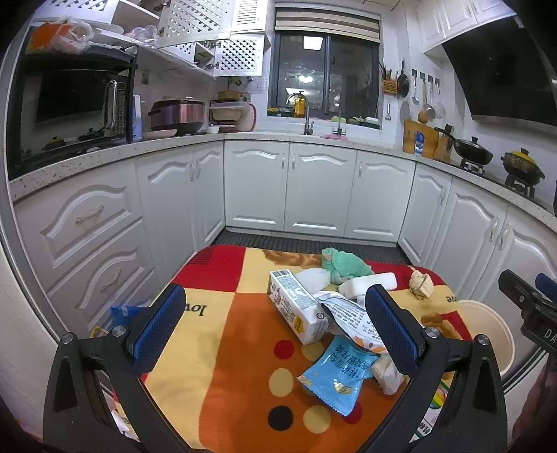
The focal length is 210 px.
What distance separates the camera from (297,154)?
135.7 centimetres

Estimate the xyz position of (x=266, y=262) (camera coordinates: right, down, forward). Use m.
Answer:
(-0.020, 0.071, 0.443)

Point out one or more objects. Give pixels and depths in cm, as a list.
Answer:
- printed white wrapper (352, 322): 22.2 cm
- white milk carton (296, 307): 26.6 cm
- green cloth (343, 265): 35.7 cm
- blue snack packet (339, 375): 19.6 cm
- patterned cloth (240, 335): 27.3 cm
- blue bag (122, 314): 48.2 cm

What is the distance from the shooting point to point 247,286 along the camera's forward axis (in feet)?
1.217

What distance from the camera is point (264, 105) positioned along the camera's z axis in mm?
1717

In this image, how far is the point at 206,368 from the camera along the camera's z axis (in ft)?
0.705

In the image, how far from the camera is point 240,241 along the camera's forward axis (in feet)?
5.037

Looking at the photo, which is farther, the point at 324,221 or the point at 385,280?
the point at 324,221

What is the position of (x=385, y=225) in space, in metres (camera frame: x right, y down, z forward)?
(0.832, -0.018, 1.486)

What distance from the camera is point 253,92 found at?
5.483 ft

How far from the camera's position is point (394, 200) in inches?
54.77

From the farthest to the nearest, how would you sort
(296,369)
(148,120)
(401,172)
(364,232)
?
(364,232) → (401,172) → (148,120) → (296,369)

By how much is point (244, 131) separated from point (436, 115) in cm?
174.8

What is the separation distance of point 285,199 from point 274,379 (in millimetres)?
1349

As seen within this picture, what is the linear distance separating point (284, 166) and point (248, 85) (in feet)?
3.202

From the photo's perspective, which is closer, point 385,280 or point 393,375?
point 393,375

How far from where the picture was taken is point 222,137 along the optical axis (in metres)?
1.288

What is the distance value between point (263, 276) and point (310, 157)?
44.58 inches
